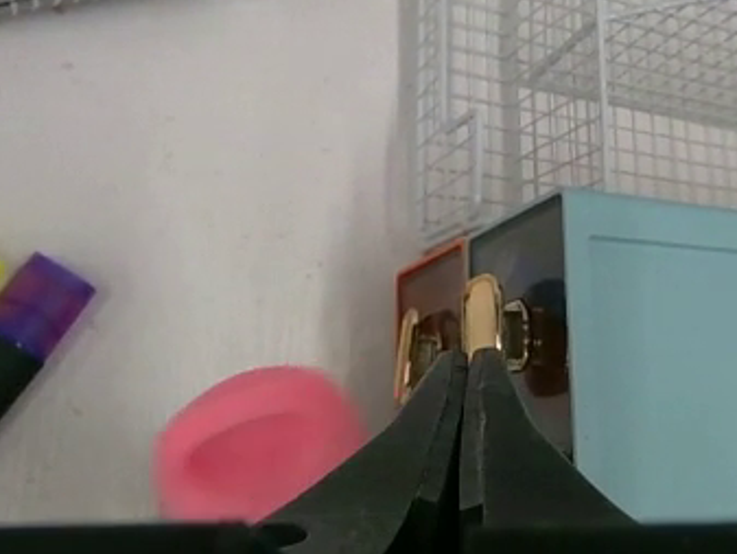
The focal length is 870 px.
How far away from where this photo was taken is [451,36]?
427 mm

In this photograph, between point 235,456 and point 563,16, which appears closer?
point 235,456

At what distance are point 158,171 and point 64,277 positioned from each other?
0.195ft

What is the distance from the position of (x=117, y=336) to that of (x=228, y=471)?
0.291 ft

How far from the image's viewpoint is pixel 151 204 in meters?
0.366

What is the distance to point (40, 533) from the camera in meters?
0.037

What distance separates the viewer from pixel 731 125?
18.97 inches

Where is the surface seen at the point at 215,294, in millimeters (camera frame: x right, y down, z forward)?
(-61, 7, 367)

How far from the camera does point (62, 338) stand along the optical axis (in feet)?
1.127

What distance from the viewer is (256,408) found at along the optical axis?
299 millimetres

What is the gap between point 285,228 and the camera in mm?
382

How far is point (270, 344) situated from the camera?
1.216 ft

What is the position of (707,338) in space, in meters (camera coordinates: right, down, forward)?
(0.109, 0.020, 0.266)

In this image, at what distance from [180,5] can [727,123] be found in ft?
1.005

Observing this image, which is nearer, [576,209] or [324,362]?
[576,209]

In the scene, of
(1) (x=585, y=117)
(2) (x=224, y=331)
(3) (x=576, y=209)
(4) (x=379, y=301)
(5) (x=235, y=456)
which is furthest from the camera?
(1) (x=585, y=117)

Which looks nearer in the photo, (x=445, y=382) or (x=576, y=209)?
(x=445, y=382)

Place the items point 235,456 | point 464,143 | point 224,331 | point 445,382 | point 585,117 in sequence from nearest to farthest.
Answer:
point 445,382, point 235,456, point 224,331, point 464,143, point 585,117

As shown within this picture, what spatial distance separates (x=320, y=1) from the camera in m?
0.407

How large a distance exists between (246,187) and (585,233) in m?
0.171

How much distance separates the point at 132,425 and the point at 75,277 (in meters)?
0.060

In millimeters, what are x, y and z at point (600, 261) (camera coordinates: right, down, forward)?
(71, -5, 257)

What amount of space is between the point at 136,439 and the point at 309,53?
18.2 cm
